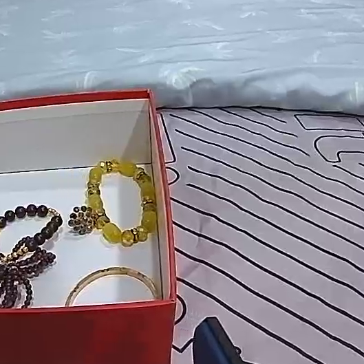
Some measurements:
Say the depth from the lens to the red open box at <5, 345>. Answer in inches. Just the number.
6.7
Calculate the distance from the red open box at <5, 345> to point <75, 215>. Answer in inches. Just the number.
4.9
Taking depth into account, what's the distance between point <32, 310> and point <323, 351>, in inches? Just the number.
6.2
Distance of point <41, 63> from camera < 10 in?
no
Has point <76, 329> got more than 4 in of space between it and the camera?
yes
